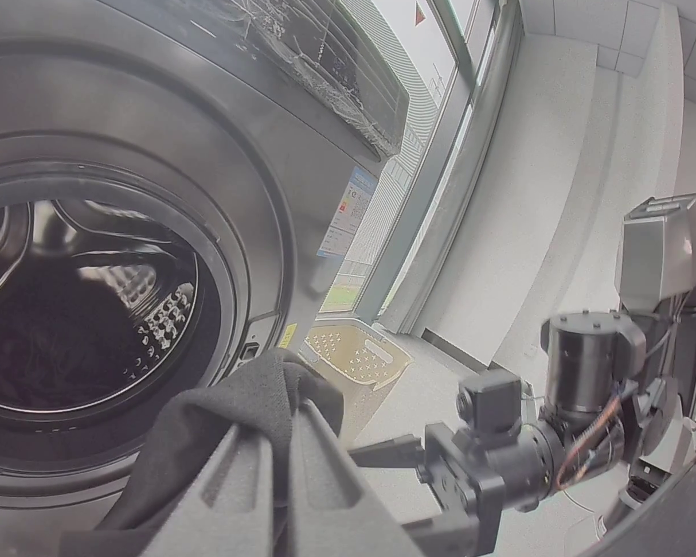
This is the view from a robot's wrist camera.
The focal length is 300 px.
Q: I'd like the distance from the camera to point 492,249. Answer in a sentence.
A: It's about 2.200 metres away.
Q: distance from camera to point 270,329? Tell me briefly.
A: About 0.347 metres.
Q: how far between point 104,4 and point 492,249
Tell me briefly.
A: About 2.441 metres, straight-line.
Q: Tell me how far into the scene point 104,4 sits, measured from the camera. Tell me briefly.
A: Estimated at 0.078 metres.
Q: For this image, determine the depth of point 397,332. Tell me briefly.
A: Looks like 2.294 metres.
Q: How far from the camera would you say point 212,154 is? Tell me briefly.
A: About 0.185 metres.
